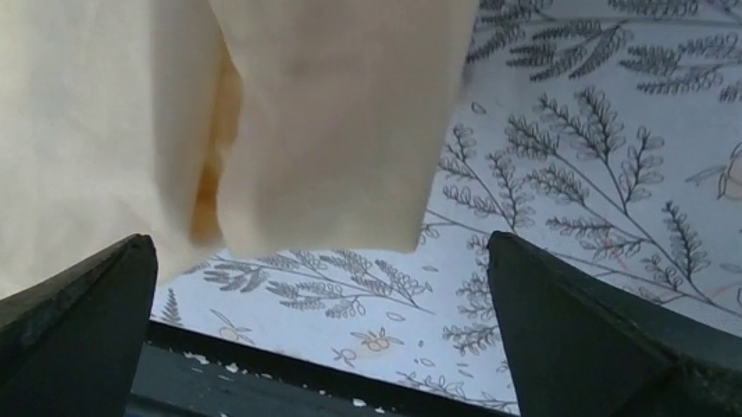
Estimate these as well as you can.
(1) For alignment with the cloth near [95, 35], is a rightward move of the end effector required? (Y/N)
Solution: N.
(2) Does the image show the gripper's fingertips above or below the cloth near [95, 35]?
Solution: Below.
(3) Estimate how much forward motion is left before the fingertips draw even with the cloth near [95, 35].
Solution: 7.3 centimeters.
